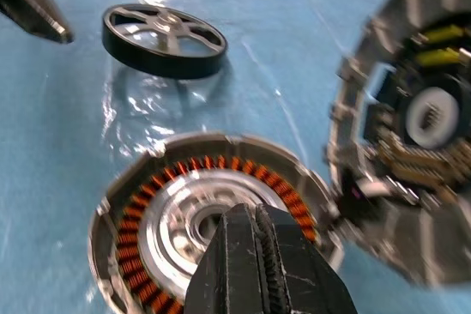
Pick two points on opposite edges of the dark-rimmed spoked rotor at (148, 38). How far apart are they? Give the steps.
Physical size: about 7.8 cm
Opposite edges: (102, 29), (223, 54)
Apparent size = sqrt((223 - 102)^2 + (54 - 29)^2) = 124 px
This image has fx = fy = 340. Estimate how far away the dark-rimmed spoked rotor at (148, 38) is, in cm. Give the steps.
Distance = focal length * physical size / apparent size = 340 * 7.8 / 124 = 21.4 cm
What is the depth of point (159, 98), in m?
0.224
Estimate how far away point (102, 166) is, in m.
0.187
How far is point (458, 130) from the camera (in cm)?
8.8
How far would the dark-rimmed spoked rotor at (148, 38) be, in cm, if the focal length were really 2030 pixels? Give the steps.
Distance = focal length * physical size / apparent size = 2030 * 7.8 / 124 = 127.7 cm
